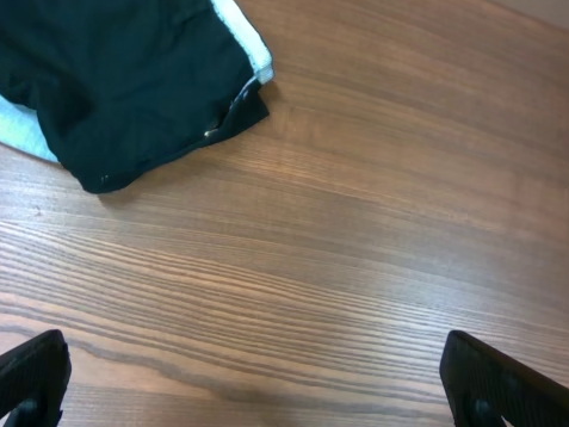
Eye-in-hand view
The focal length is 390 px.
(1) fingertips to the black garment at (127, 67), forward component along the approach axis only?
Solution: Something like 0.349 m.
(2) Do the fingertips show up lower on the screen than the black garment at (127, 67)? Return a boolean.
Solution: True.
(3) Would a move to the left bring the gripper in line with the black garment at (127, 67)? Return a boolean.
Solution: true
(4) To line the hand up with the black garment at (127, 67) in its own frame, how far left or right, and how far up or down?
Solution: It's 0.135 m to the left and 0.033 m up in the gripper's frame.
